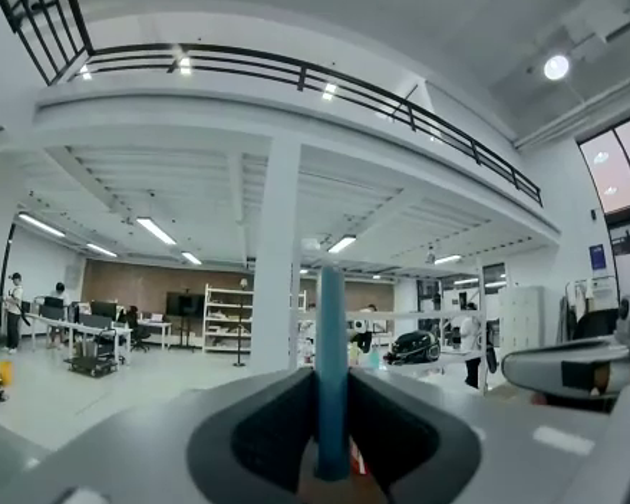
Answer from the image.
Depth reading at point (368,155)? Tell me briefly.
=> About 1.62 m from the camera.
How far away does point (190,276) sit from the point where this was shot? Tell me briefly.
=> 5.77 m.
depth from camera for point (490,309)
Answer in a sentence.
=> I'd say 4.56 m.
